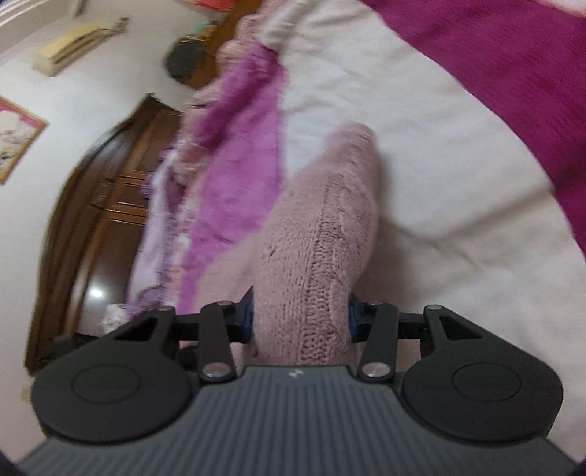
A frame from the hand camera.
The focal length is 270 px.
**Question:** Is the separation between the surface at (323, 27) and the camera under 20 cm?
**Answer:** Nope.

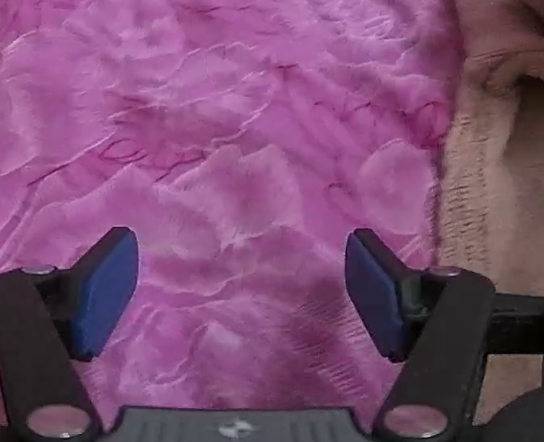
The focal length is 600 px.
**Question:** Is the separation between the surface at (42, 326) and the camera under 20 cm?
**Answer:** Yep.

